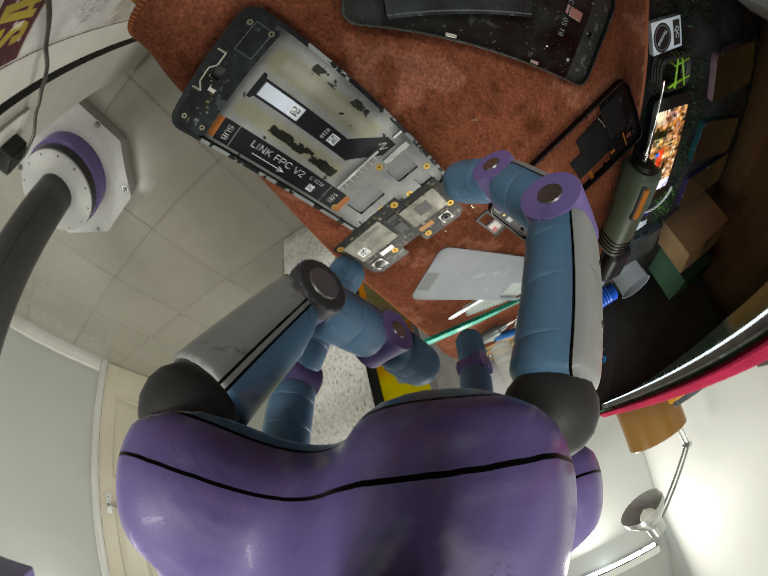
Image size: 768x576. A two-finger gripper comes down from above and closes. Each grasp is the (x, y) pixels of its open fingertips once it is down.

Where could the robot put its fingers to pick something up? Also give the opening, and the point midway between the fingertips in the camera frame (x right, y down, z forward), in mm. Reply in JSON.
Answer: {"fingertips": [[667, 95], [671, 40]], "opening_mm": 56, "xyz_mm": [237, -182, 115]}

